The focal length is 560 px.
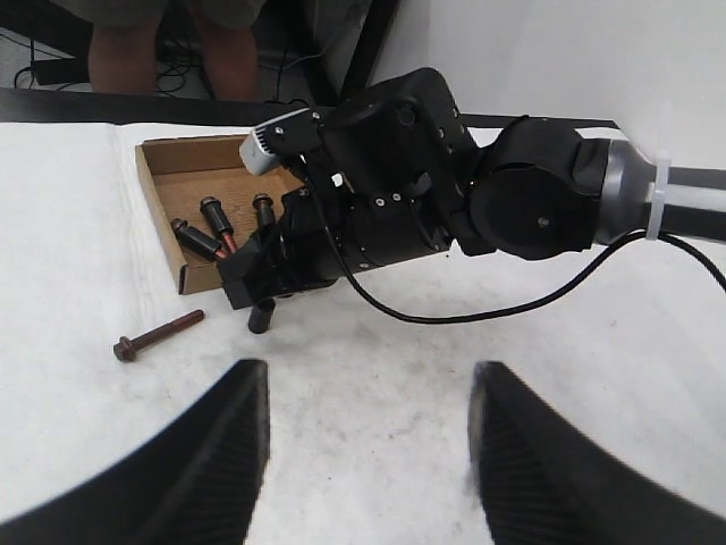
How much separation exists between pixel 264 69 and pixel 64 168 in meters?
1.72

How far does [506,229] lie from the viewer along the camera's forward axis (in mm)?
314

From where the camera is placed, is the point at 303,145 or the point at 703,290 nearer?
the point at 303,145

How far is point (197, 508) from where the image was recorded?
0.238 feet

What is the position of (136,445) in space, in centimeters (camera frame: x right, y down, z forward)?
(-15.8, 13.7, 39.3)

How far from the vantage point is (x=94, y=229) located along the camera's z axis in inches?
19.66

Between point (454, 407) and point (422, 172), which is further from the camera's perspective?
point (454, 407)

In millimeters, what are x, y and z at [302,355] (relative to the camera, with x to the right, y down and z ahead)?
(-53, 92, 480)

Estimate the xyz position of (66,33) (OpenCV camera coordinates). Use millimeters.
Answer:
(-868, -626, 1650)

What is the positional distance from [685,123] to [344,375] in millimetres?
691

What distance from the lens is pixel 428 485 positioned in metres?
0.44

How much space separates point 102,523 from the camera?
0.201 ft

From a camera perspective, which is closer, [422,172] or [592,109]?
[422,172]

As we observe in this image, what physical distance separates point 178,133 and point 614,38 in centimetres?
73.5

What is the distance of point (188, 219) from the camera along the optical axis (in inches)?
21.10

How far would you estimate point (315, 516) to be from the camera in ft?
1.31

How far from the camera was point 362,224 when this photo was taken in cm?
35.5

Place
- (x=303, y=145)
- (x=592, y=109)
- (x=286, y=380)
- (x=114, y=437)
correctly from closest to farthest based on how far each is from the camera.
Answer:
(x=303, y=145)
(x=114, y=437)
(x=286, y=380)
(x=592, y=109)

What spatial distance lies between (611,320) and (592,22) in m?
0.59

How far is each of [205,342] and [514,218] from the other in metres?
0.28

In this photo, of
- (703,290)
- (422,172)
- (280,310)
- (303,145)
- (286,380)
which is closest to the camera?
(422,172)

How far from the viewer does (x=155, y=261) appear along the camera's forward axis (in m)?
0.50

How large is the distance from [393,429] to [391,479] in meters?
0.04
